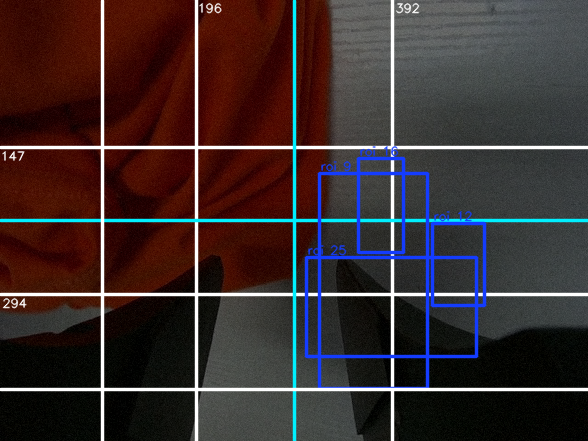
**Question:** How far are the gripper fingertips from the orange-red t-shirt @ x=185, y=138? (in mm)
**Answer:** 62

